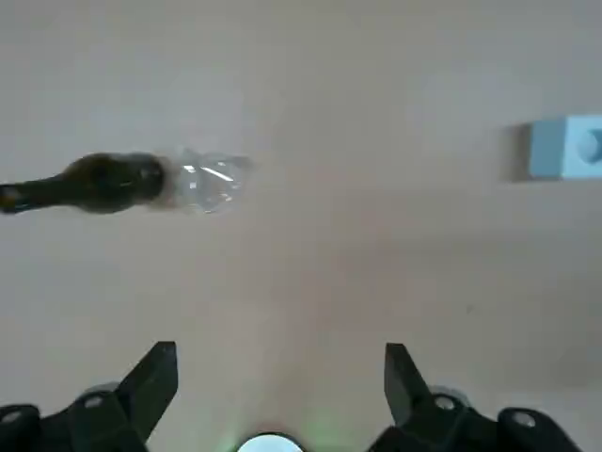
camera range to pixel (335, 395):
710 mm
camera range to pixel (33, 244):
649 mm
camera range to pixel (204, 431):
728 mm
camera range to pixel (98, 266):
657 mm
